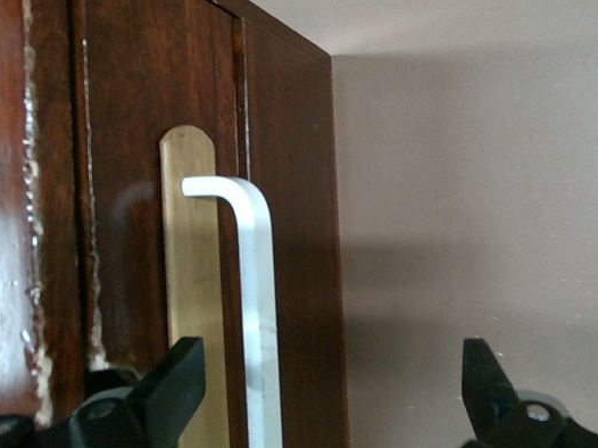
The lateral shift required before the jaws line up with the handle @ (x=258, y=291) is 1.0 inches to the left.
